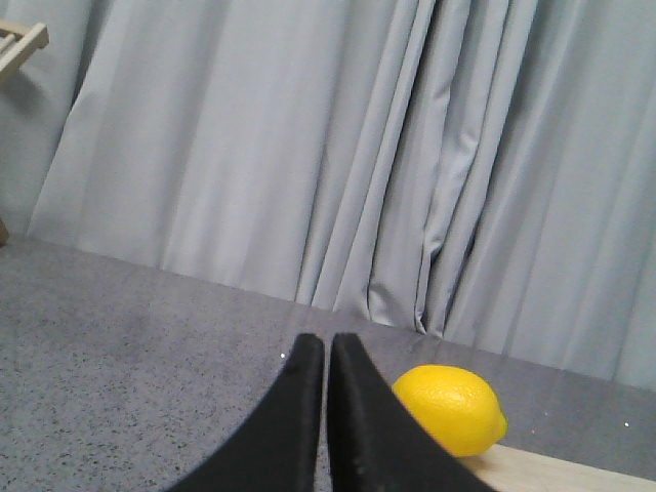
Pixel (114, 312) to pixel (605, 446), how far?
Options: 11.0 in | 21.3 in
21.3 in
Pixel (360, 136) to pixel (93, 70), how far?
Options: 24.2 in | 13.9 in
13.9 in
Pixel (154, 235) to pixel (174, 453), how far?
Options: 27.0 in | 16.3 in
16.3 in
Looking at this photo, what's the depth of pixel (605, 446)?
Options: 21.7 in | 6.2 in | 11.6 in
21.7 in
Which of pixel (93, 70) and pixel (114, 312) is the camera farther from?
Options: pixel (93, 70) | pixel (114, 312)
pixel (93, 70)
